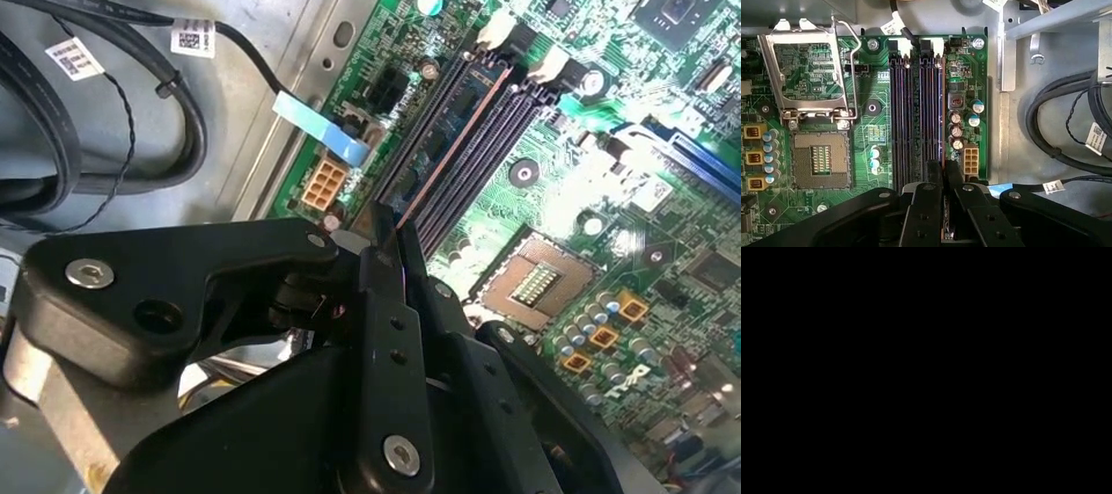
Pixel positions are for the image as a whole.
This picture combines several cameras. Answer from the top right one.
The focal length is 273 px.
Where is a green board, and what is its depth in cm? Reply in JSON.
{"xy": [874, 128], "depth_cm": 19.2}
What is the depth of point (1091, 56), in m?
0.202
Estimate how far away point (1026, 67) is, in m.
0.204
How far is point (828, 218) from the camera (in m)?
0.091
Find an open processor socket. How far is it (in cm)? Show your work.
Position in the image: (819, 155)
Edges: (792, 160), (848, 160)
Size in the image = 848 - 792 = 56 px
Physical size ≈ 3.9 cm
Distance from the camera = focal length · physical size / size in the image = 273 · 3.9 / 56 = 19.0 cm
